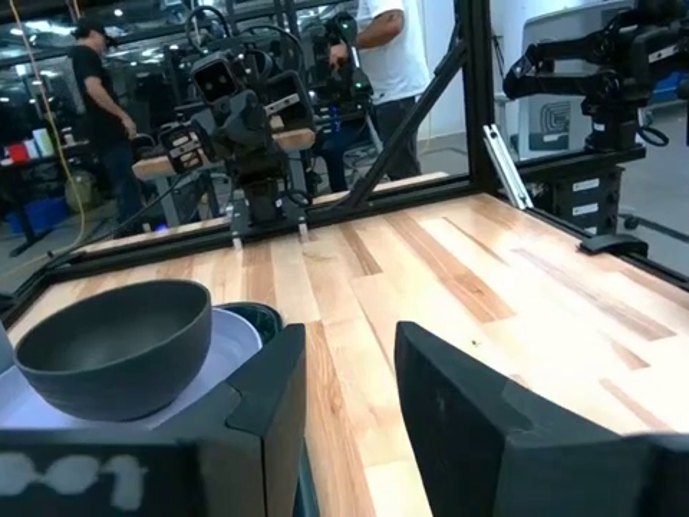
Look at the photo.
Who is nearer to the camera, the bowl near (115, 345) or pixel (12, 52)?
the bowl near (115, 345)
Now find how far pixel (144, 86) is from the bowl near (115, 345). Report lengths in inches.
168.6 inches
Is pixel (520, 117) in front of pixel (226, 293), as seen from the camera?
no
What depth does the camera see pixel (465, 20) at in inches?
26.8 inches
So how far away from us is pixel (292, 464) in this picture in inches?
3.1 inches
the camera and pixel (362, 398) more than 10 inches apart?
yes
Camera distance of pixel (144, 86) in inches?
159.0 inches
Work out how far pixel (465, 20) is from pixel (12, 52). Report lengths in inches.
178.9 inches
